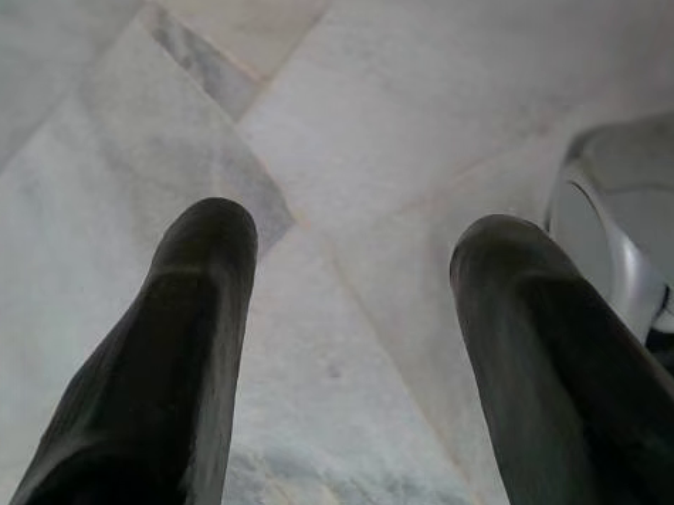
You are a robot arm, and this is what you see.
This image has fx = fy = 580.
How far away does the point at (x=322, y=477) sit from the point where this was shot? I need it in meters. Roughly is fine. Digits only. 0.58
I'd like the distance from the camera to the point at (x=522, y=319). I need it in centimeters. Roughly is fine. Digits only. 7
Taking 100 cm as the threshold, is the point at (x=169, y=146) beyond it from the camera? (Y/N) N
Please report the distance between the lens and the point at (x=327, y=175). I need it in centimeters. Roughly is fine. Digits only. 61
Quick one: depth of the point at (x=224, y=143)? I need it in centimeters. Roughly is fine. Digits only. 64
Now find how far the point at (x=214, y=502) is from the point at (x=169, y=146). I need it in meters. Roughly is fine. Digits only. 0.62
